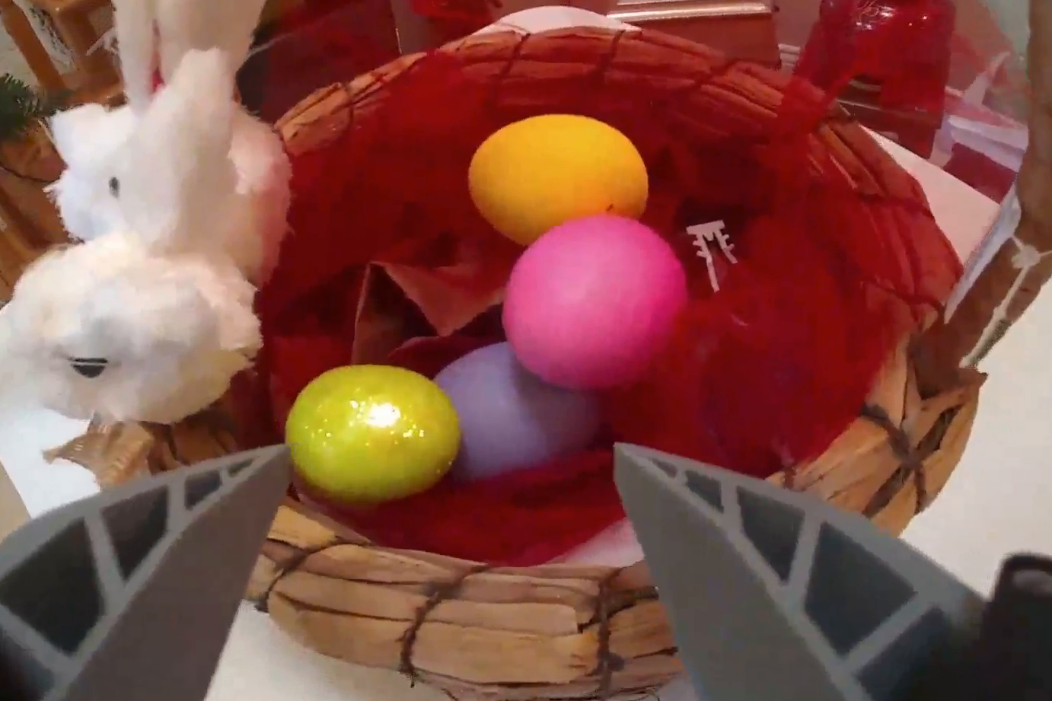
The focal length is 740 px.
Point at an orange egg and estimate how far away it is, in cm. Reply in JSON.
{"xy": [555, 175], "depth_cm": 19.9}
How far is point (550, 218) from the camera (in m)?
0.198
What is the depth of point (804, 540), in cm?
8.3
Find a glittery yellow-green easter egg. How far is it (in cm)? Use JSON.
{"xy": [373, 433], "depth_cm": 17.3}
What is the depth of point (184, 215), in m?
0.168
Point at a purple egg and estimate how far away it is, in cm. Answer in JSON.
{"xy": [514, 413], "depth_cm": 18.5}
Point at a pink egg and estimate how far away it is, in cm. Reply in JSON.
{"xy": [591, 297], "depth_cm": 15.4}
